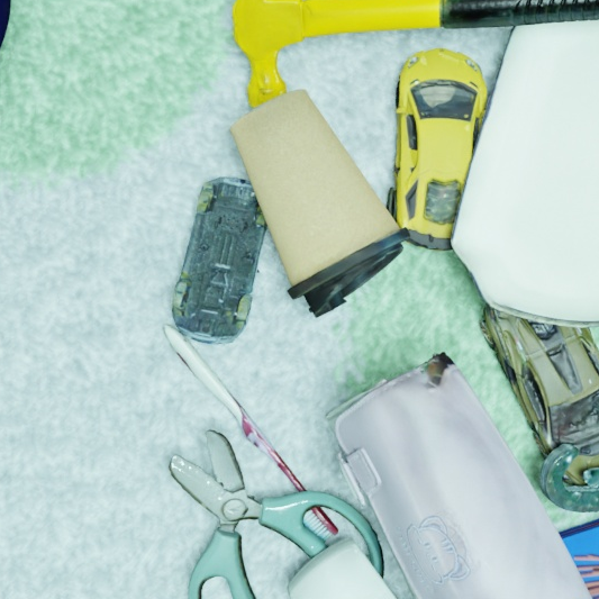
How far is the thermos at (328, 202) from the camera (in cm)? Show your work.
Edges: (244, 114), (363, 284)
Physical size parallel to the image plane ≈ 14.3 cm
Size in pixels = √((363 − 244)² + (284 − 114)²) = 208 px
Focal length ≈ 1030 px
Distance = focal length × physical size / size in pixels = 1030 × 14.3 / 208 = 70.8 cm
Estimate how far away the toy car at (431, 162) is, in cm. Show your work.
Edges: (453, 50), (414, 243)
Physical size parallel to the image plane ≈ 14.3 cm
Size in pixels = √((453 − 414)² + (243 − 50)²) = 197 px
Distance = focal length × physical size / size in pixels = 1030 × 14.3 / 197 = 74.8 cm
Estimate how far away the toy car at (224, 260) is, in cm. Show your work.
Edges: (237, 178), (203, 342)
Physical size parallel to the image plane ≈ 11.9 cm
Size in pixels = √((237 − 203)² + (342 − 178)²) = 167 px
Distance = focal length × physical size / size in pixels = 1030 × 11.9 / 167 = 73.4 cm
